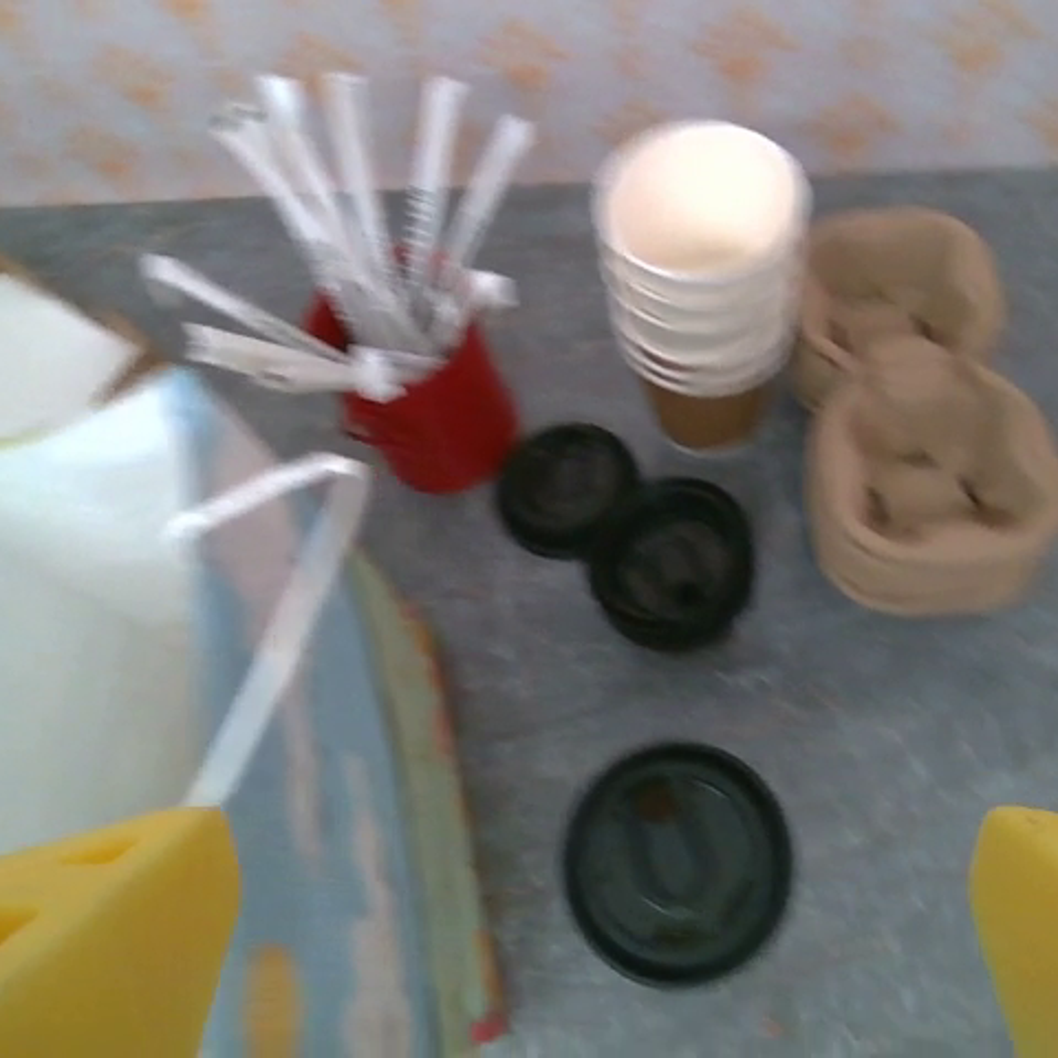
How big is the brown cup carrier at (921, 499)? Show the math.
Actual span ≈ 12.7 cm
Endpoints: (857, 601), (1000, 376)
Span in the image = √((1000 - 857)² + (601 - 376)²) = 267 px
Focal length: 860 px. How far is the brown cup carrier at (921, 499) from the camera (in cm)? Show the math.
Depth = focal length · actual span / span in the image = 860 · 12.7 / 267 = 40.9 cm
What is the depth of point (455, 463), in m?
0.510
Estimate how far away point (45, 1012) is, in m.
0.064
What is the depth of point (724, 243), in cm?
36.4
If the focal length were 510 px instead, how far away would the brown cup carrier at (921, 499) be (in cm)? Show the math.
Depth = focal length · actual span / span in the image = 510 · 12.7 / 267 = 24.3 cm
